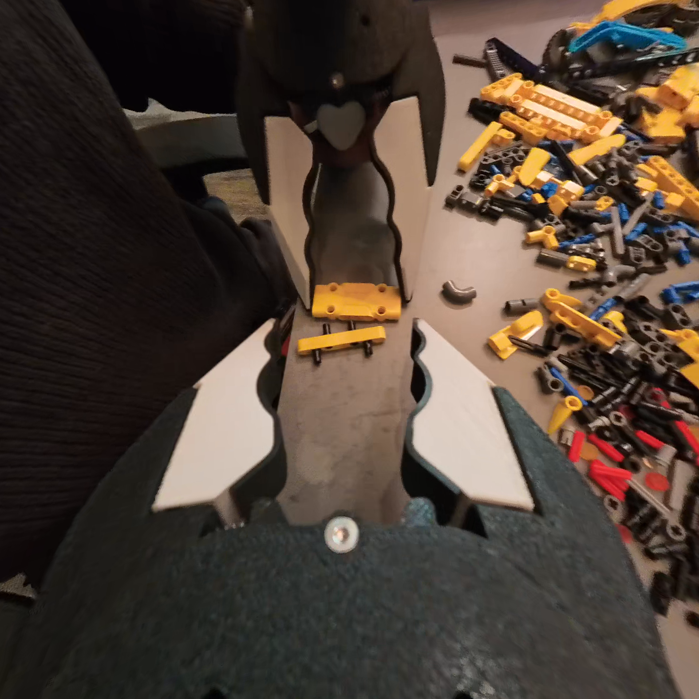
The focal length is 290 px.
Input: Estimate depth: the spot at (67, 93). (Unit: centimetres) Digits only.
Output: 15.0
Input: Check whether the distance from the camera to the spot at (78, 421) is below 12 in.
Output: Yes
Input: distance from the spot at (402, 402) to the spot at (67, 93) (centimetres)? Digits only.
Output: 23.9
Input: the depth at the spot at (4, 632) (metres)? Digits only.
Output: 0.219
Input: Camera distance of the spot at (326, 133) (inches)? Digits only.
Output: 6.9
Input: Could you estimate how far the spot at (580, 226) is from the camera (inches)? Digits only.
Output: 7.8
